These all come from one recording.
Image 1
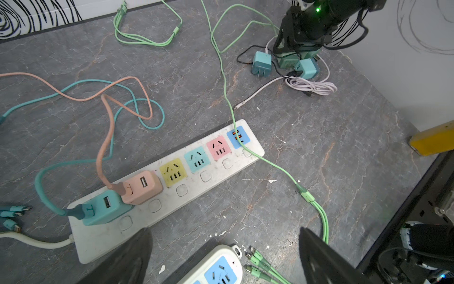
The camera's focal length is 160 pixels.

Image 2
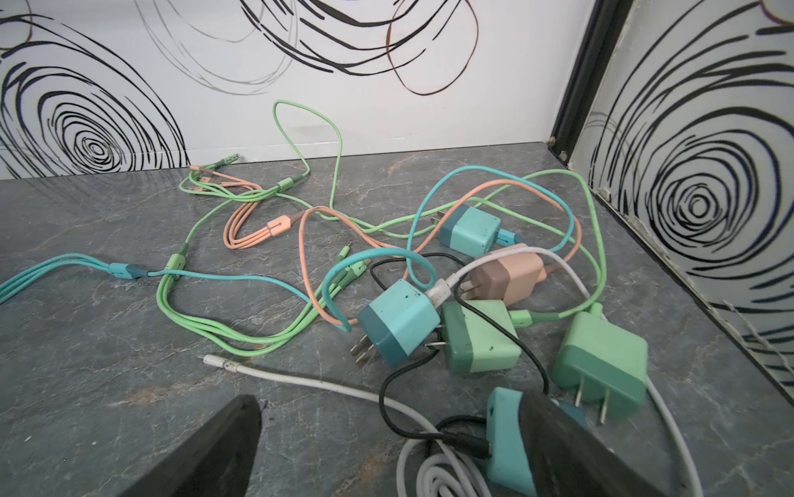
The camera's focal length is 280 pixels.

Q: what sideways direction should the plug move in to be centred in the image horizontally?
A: left
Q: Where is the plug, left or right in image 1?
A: left
